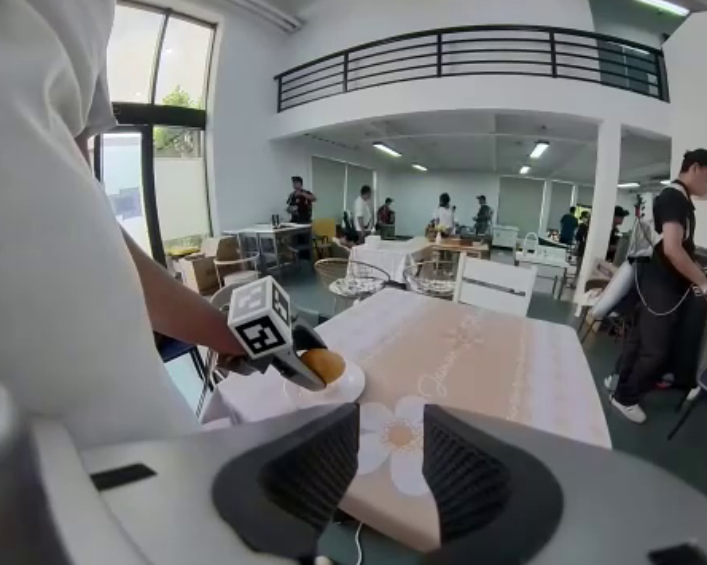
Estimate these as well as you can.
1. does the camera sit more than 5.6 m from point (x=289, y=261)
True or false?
false
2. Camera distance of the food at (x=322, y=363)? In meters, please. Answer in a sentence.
The distance between the lens and the food at (x=322, y=363) is 0.414 m.
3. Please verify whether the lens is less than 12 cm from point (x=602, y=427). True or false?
false
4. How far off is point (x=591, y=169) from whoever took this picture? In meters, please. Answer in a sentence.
The camera is separated from point (x=591, y=169) by 3.573 m.
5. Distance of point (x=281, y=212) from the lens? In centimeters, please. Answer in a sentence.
The z-distance from the camera to point (x=281, y=212) is 501.6 cm.
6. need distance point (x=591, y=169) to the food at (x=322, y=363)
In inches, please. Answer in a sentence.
The direct distance between point (x=591, y=169) and the food at (x=322, y=363) works out to 268.7 in.
